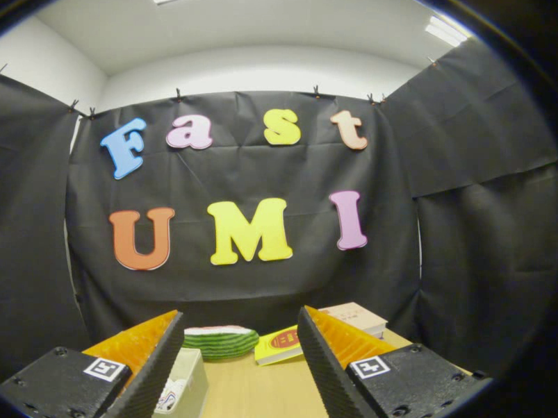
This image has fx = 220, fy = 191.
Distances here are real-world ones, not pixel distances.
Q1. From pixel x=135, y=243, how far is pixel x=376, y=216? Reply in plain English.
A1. Pixel x=376, y=216 lies at a distance from pixel x=135, y=243 of about 111.6 centimeters.

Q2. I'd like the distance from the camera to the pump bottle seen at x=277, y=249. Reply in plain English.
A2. I can't tell, because I don't see any pump bottle.

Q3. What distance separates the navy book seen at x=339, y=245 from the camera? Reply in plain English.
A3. The camera can't see the navy book from here.

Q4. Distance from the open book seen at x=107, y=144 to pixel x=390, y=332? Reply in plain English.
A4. I can't answer that: there isn't an open book in the photo.

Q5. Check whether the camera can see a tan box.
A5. Yes.

